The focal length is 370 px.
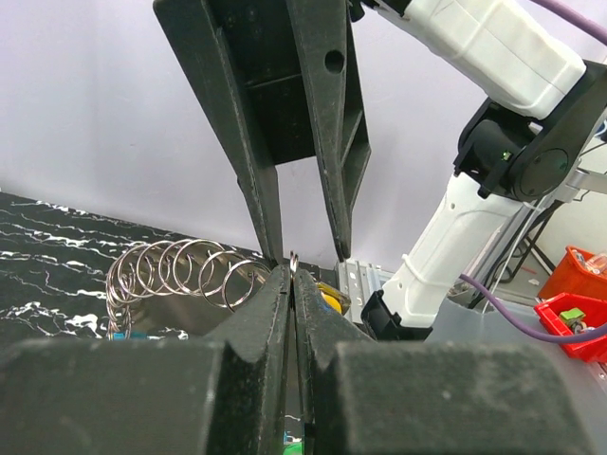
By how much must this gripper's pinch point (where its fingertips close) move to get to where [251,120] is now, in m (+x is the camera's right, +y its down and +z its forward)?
(-0.019, -0.070, 0.026)

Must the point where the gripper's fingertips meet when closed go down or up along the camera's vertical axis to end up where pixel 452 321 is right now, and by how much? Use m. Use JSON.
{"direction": "down", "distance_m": 0.163}

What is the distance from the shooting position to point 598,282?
209.6 centimetres

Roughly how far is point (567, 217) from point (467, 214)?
2890mm

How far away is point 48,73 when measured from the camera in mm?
622

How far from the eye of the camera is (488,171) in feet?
1.227

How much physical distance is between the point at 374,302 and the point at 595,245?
271.6cm

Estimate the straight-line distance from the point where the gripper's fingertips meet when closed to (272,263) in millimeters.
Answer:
17

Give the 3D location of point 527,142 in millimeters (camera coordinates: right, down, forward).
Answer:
(219, -83, 348)

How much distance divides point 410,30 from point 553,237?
3.084m

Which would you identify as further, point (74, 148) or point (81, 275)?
point (74, 148)

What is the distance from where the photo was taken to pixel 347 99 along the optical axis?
0.184 m

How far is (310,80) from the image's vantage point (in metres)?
0.149

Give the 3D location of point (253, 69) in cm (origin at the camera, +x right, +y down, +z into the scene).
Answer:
(-2.0, -7.5, 17.3)

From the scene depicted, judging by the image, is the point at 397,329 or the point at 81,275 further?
the point at 81,275

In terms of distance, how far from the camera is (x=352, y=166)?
19.5 centimetres

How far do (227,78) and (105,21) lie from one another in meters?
0.561

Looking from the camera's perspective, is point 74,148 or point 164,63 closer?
point 164,63

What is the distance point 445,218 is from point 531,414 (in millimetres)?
415

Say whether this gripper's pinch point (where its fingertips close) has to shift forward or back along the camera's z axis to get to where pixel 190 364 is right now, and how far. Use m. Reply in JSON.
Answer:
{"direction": "back", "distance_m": 0.117}

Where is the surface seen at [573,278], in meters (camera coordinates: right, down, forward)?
(1.629, 0.281, 2.160)

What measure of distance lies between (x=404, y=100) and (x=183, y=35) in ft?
1.795

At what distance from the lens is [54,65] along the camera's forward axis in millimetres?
614

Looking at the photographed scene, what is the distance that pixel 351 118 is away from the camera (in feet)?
0.612

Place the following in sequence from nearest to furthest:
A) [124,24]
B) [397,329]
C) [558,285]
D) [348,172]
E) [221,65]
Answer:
[221,65] < [348,172] < [397,329] < [124,24] < [558,285]

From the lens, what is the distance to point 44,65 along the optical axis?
61.7 centimetres

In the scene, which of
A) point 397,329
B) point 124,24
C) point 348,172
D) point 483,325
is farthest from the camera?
point 483,325
